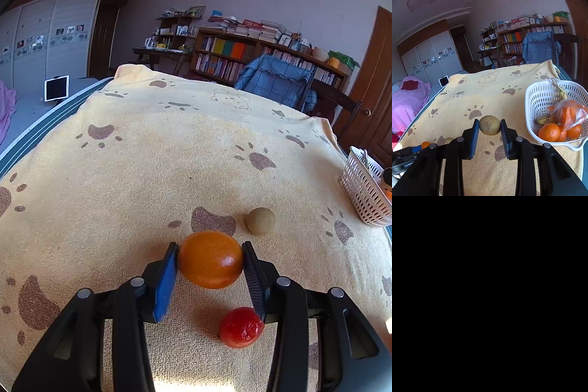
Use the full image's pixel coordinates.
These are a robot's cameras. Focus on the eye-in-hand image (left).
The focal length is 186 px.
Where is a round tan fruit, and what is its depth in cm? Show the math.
Pixel: (261, 221)
Endpoints: (254, 208), (267, 233)
Apparent size = √((267 − 254)² + (233 − 208)²) = 28 px
True size ≈ 2.6 cm
Distance from the camera = focal length × true size / apparent size = 186 × 2.6 / 28 = 17.3 cm
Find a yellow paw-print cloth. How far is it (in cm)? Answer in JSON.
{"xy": [152, 168], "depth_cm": 19.4}
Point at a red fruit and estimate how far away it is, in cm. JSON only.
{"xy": [240, 327], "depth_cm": 8.9}
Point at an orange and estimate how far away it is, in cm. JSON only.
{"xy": [211, 259], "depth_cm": 9.9}
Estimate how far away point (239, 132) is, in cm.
29.2
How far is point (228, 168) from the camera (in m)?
0.230
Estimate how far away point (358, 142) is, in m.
1.170
